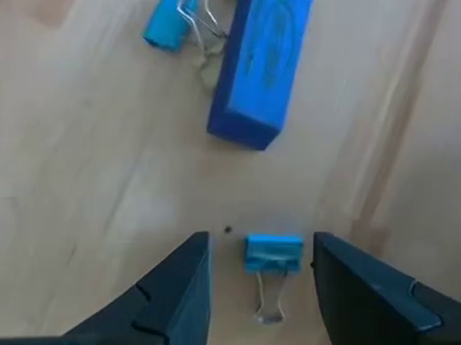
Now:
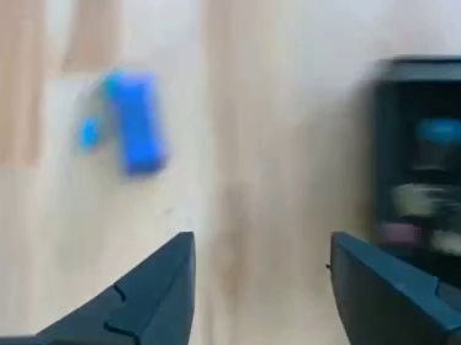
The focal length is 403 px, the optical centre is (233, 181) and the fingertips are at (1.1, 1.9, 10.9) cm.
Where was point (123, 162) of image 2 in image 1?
[211, 99]
